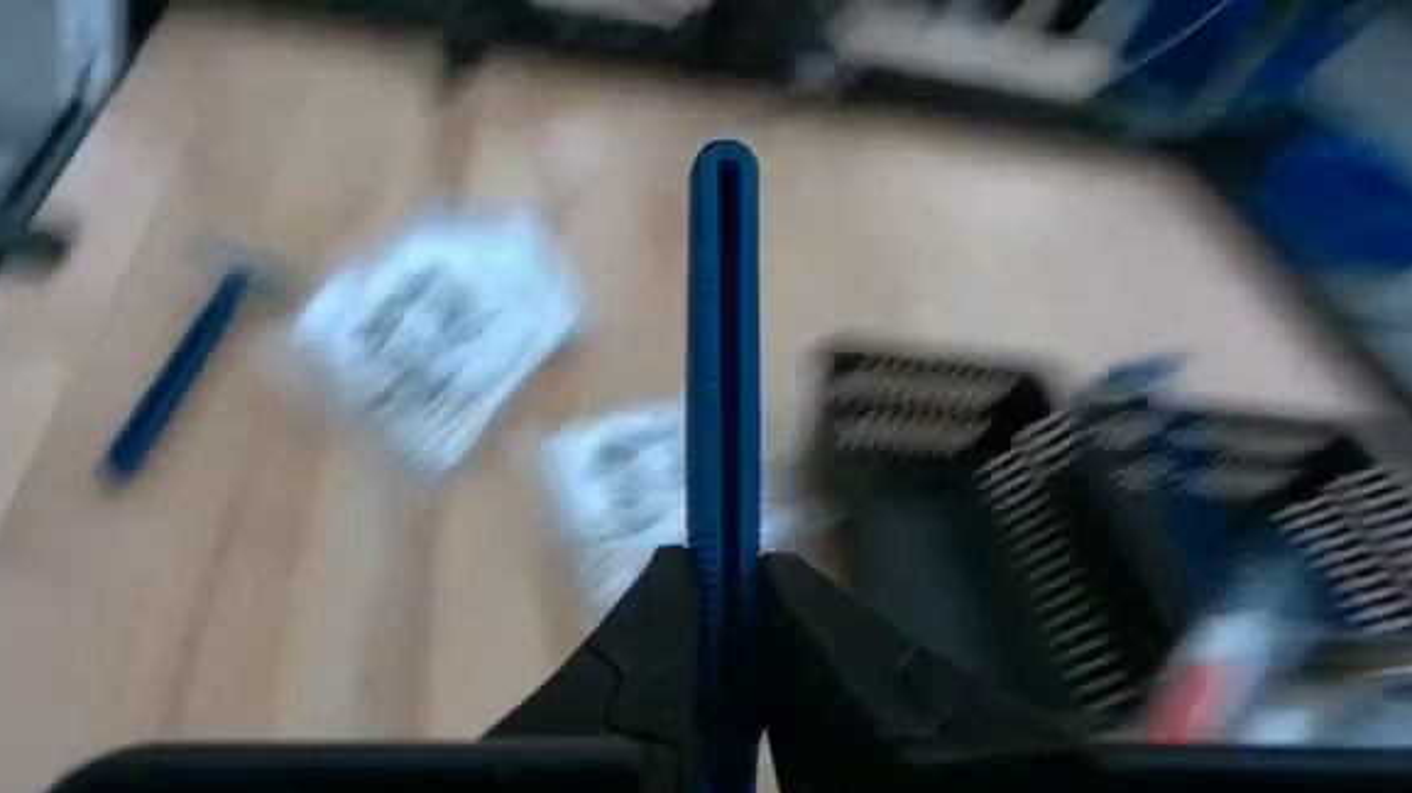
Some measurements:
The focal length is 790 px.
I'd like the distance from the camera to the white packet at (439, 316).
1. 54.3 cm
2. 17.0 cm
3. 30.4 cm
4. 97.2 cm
3
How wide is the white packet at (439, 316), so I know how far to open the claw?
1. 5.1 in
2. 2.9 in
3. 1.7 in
2
